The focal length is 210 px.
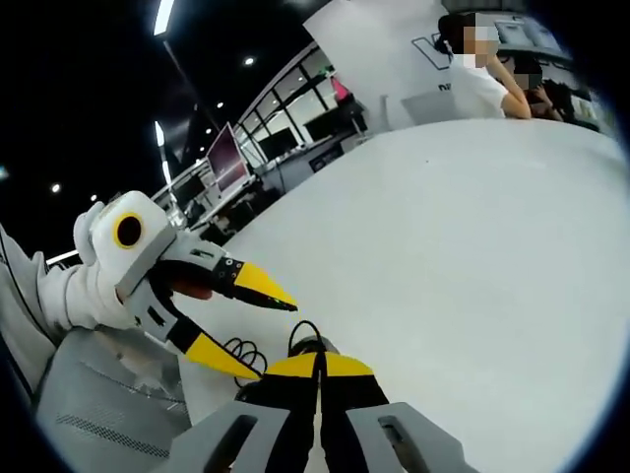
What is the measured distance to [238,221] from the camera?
149.73 inches

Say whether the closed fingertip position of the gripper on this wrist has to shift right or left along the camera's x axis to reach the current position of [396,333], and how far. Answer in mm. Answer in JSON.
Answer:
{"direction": "right", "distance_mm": 57}

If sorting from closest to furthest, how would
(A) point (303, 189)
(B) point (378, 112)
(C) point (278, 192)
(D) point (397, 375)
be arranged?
(D) point (397, 375) → (A) point (303, 189) → (B) point (378, 112) → (C) point (278, 192)

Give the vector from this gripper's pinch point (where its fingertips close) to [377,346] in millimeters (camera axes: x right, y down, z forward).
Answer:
(42, 11, 18)

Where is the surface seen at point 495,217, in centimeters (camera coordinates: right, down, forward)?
(20.3, -3.9, 17.0)

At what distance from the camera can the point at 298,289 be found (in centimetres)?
25.0

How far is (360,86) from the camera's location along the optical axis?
176.0 cm

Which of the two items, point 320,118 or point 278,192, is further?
point 320,118

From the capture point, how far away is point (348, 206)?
37.3 cm

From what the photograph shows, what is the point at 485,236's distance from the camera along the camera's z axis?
0.162 m

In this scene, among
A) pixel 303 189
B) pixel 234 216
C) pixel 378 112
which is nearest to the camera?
pixel 303 189

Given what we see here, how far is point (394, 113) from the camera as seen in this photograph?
1.513 m

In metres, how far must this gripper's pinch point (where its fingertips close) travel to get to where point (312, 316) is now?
0.077

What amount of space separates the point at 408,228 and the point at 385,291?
0.099 m

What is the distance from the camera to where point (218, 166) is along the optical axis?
81.2 centimetres

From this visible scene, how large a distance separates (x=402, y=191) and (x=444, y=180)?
0.256ft

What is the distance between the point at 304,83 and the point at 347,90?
148.9 centimetres

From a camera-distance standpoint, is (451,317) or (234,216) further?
(234,216)

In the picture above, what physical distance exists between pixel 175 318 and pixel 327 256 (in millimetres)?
200

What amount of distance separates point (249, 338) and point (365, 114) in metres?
2.562

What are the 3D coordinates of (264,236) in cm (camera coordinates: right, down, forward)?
(-12.1, -3.3, 46.4)

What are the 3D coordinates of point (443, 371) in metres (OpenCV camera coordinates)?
(0.082, 0.078, 0.101)

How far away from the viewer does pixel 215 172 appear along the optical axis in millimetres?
873

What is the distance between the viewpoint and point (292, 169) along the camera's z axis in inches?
84.74

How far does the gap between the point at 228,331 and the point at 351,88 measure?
2.610 meters

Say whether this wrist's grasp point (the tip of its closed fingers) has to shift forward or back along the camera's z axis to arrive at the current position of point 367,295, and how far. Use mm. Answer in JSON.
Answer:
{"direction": "forward", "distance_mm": 65}

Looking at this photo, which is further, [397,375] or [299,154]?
[299,154]
